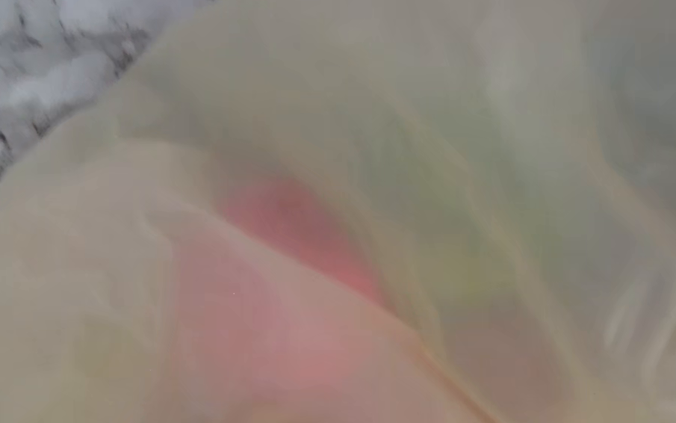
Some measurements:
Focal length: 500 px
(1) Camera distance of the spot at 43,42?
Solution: Roughly 16.5 cm.
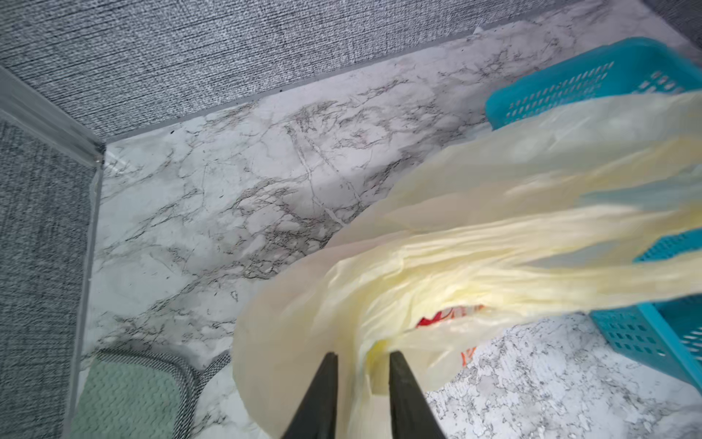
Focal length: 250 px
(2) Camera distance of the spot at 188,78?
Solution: Roughly 44.2 cm.
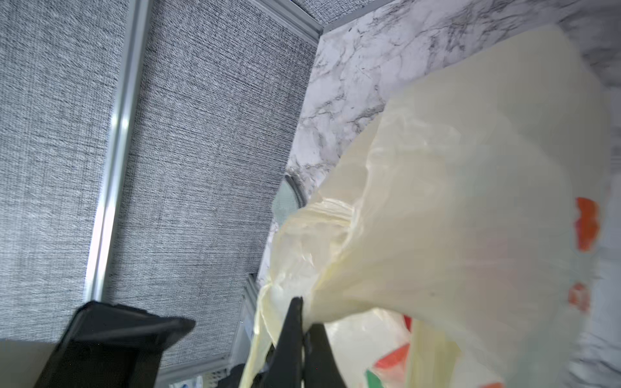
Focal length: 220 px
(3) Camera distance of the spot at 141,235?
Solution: Roughly 55.6 cm.
